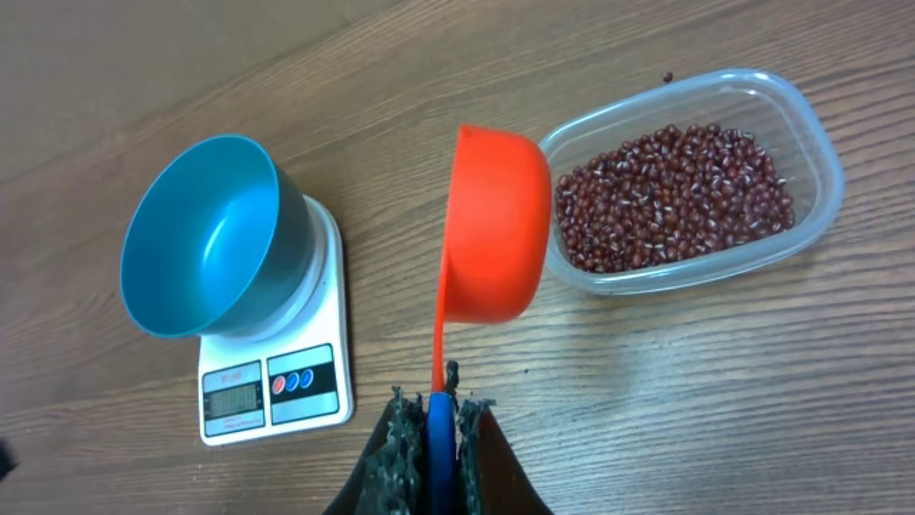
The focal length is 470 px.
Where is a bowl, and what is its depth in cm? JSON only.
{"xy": [220, 238], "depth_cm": 43.7}
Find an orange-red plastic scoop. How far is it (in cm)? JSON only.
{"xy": [496, 219], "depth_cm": 11.7}
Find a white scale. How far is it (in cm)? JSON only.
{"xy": [275, 369], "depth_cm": 39.2}
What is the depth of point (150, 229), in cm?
40.5
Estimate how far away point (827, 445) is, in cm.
25.8
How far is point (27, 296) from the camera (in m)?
0.609
